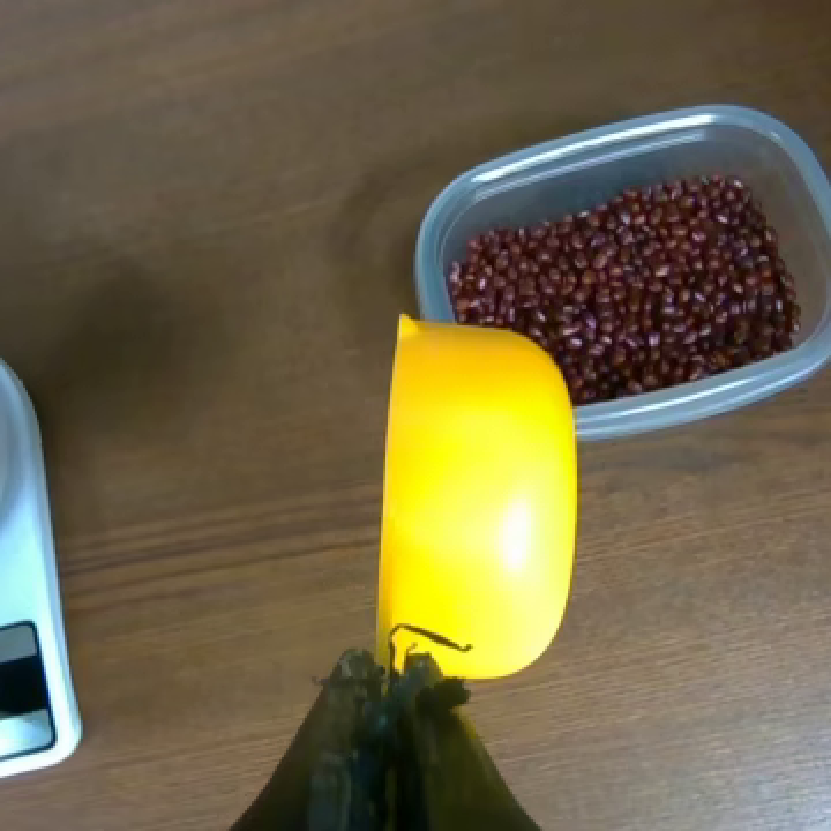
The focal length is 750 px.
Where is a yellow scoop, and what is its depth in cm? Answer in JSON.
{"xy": [481, 430], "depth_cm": 9.9}
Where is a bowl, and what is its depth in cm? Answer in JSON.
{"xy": [543, 183], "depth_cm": 31.0}
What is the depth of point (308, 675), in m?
0.330
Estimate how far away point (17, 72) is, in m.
0.436
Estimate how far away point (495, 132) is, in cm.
39.0
